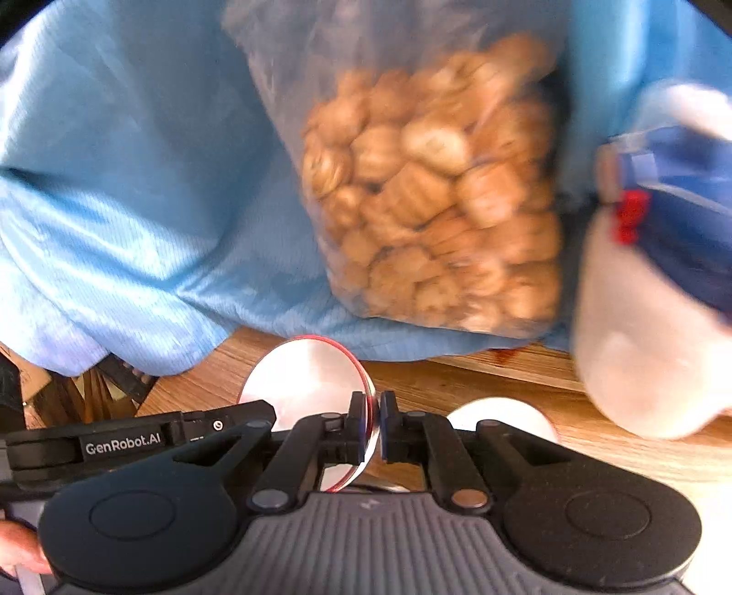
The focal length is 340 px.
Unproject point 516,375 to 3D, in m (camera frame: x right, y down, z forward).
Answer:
(0.091, 0.037, 0.193)

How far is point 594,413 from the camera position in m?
0.207

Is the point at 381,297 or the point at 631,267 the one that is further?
the point at 381,297

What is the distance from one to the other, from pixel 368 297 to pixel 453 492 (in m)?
0.167

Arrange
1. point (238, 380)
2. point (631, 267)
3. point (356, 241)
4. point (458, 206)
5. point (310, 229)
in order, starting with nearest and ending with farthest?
point (631, 267), point (458, 206), point (356, 241), point (310, 229), point (238, 380)

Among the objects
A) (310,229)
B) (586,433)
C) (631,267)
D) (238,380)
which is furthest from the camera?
(238,380)

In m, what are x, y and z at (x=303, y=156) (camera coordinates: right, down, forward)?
(-0.035, -0.084, 0.161)

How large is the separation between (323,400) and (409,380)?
131 millimetres

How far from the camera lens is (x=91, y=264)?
11.46 inches

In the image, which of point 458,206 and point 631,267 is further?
point 458,206

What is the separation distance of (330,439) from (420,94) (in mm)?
141

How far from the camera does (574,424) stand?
20.9cm

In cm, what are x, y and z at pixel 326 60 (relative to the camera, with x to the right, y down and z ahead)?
(-2.2, -13.0, 13.5)

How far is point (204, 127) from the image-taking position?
21.1 centimetres

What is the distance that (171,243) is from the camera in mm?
330

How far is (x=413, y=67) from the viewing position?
122mm

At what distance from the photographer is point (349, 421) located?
106mm

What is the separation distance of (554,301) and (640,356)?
0.073m

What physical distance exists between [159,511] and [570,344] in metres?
0.207

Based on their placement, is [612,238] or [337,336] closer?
[612,238]

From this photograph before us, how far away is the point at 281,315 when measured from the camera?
0.934 ft

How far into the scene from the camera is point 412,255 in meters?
0.166

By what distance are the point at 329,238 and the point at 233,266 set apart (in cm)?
20.0
